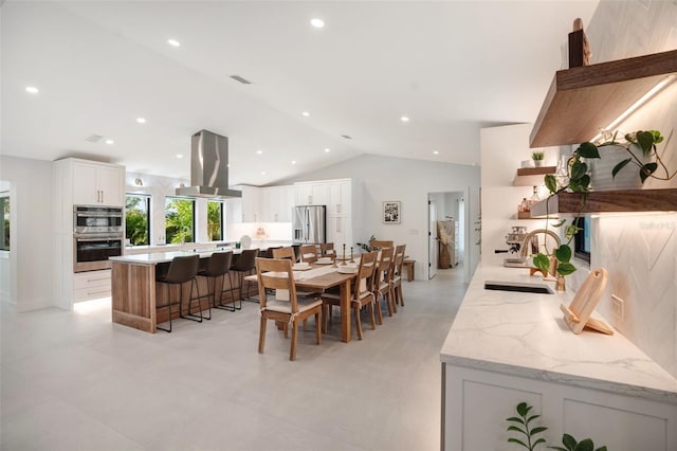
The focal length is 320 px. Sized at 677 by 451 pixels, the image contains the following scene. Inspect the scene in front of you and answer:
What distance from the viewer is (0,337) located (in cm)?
386

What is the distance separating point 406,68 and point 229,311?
4.13 metres

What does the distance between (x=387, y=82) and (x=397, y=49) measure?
0.64 meters

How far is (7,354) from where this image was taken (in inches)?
132

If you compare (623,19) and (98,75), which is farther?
(98,75)

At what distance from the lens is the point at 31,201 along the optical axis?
5.21m

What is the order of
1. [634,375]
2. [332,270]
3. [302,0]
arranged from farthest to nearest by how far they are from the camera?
[332,270]
[302,0]
[634,375]

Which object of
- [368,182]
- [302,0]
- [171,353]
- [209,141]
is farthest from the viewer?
[368,182]

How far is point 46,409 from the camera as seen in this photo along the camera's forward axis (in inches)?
91.7

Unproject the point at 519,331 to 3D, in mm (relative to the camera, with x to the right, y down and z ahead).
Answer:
(698, 409, 1249)

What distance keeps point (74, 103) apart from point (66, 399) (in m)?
3.39

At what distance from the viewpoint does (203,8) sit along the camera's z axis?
2350 millimetres

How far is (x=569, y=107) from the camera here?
1.08 m

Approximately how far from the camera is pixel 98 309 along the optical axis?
516 cm

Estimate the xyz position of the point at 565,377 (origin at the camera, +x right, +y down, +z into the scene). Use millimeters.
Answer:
(627, 420, 897)

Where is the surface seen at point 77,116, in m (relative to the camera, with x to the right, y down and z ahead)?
(-3.43, -1.43, 4.27)

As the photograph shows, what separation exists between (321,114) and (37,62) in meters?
3.10

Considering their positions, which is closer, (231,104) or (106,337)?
(106,337)

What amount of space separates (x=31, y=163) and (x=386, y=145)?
19.8ft

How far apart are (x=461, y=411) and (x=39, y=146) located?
21.2 ft

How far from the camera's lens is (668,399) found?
2.63ft

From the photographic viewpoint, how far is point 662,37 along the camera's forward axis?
0.92 meters
